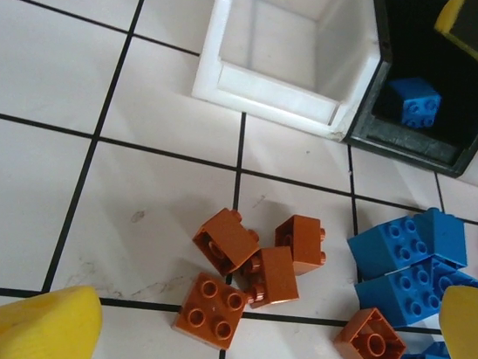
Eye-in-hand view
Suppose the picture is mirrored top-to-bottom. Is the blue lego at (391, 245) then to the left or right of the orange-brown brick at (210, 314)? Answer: Right
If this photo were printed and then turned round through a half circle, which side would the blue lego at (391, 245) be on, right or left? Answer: Left
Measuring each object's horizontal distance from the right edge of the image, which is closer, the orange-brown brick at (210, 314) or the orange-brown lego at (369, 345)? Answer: The orange-brown lego
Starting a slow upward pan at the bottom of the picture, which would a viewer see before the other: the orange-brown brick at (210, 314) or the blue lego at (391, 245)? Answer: The orange-brown brick
